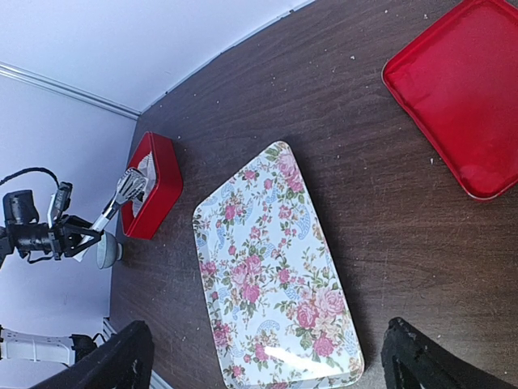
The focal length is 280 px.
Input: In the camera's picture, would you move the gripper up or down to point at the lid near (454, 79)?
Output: Up
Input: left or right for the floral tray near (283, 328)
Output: Right
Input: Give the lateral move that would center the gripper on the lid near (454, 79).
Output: Right by 19cm
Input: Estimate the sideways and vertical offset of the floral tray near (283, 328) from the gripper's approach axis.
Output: Right by 2cm, then down by 18cm
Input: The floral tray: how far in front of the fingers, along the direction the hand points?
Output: Approx. 14cm
